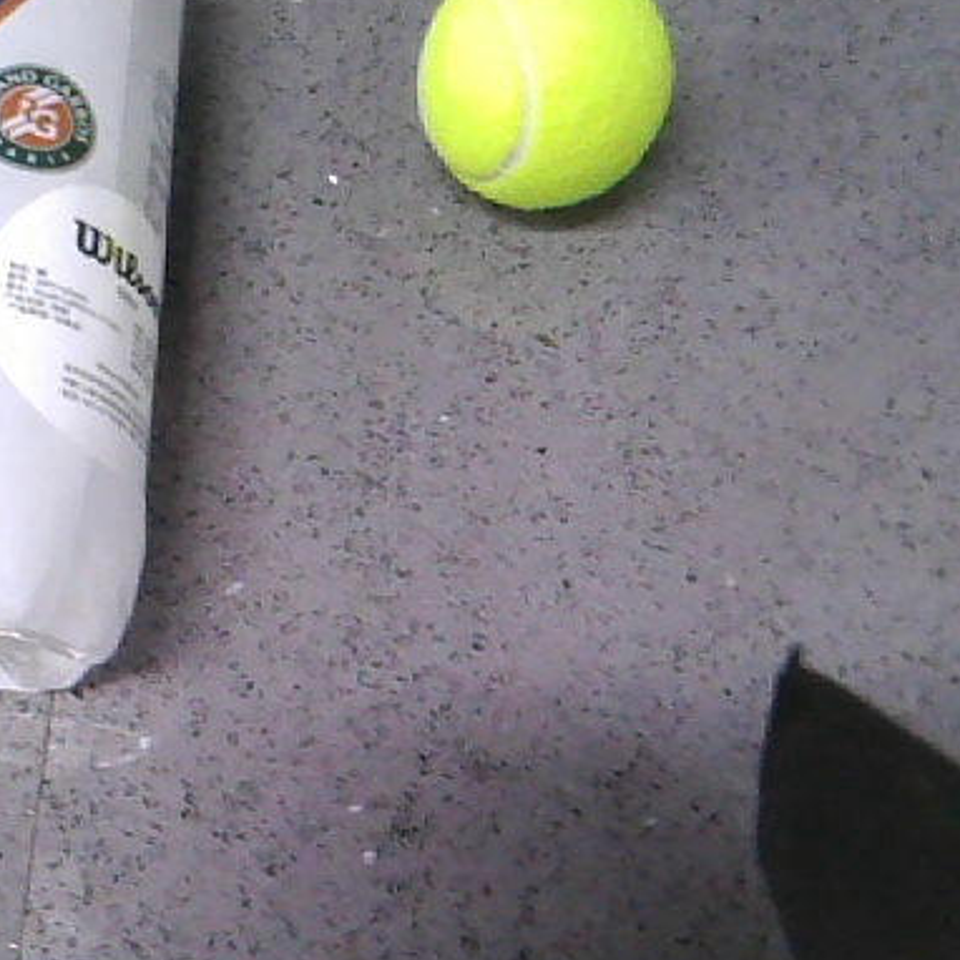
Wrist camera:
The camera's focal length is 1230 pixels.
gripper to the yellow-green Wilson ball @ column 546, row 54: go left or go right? right
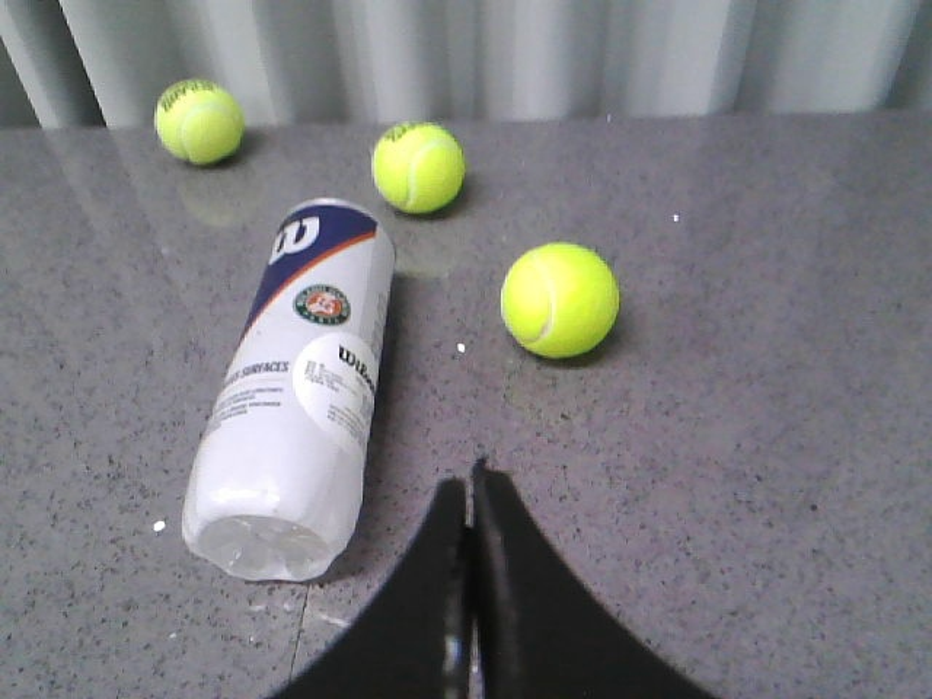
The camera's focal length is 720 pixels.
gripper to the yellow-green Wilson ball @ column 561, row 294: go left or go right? right
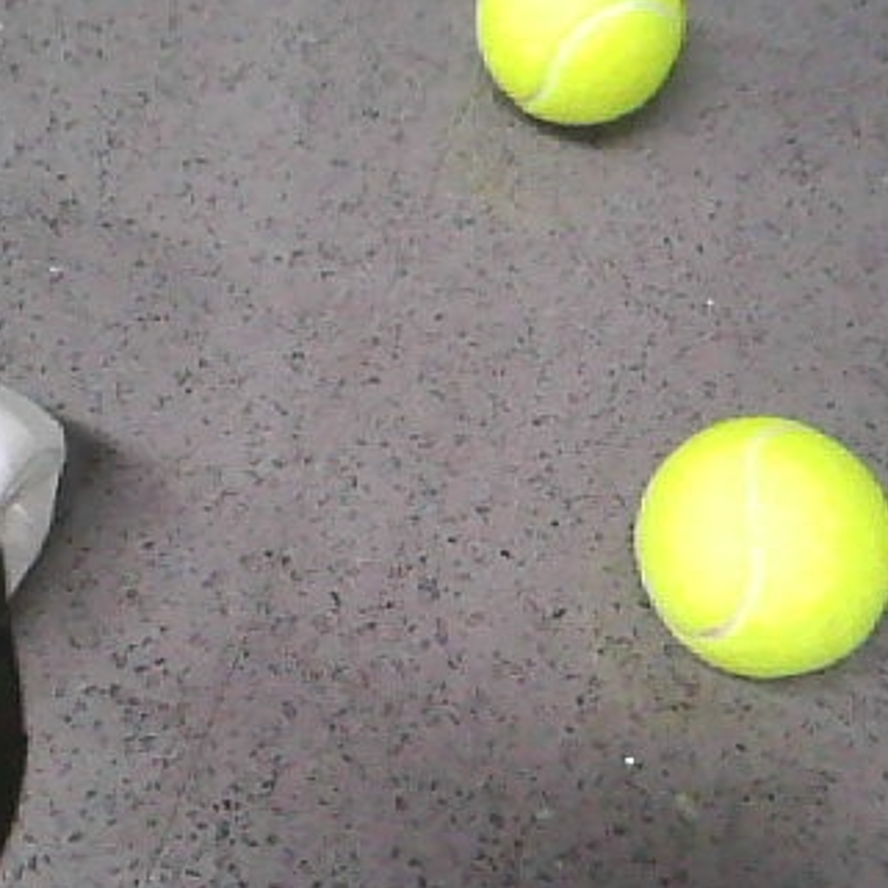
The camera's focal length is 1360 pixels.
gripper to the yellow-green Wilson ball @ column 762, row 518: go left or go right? right
